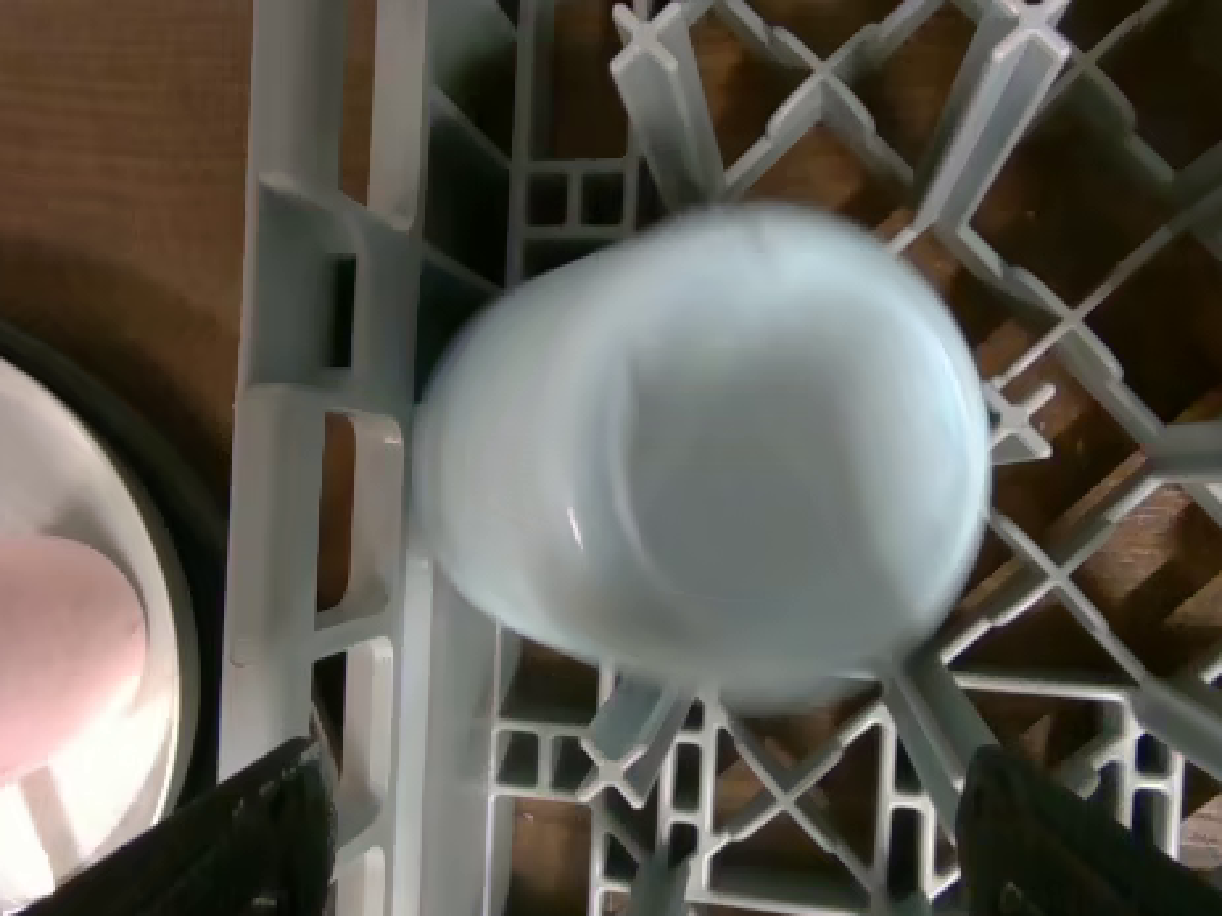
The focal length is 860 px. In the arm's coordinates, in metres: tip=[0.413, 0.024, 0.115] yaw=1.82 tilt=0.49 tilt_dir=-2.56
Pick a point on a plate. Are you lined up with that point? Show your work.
Plate: pixel (9, 444)
Where the gripper would land: (713, 633)
Error right in the image ≈ -0.204 m
Error up in the image ≈ 0.047 m
Image right, in the arm's axes = (cos(yaw), sin(yaw)) = (cos(1.82), sin(1.82)) = (-0.247, 0.969)
Image up, in the arm's axes = (-sin(yaw), cos(yaw)) = (-0.969, -0.247)
Move = error right · image right + error up · image up = -0.204 · (-0.247, 0.969) + 0.047 · (-0.969, -0.247) = (0.005, -0.209) m
Target = tip + move = (0.413, 0.024) + (0.005, -0.209) = (0.418, -0.185) m
Distance to move = √(0.005² + (-0.209)²) = 0.209 m
Lined up (within 0.02 m)? 0.209 ≥ 0.02, so no
